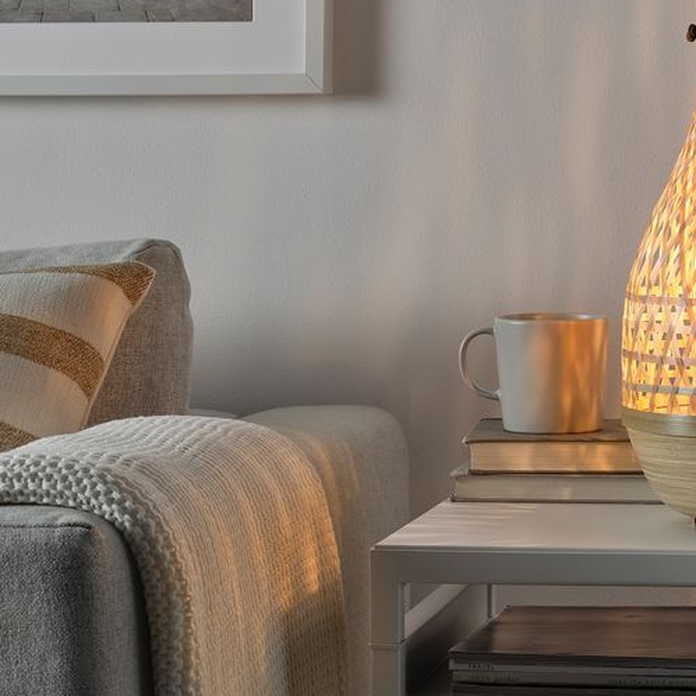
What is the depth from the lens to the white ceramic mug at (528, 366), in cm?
229.4
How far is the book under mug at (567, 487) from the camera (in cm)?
223.9
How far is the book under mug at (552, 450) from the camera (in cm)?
225.6
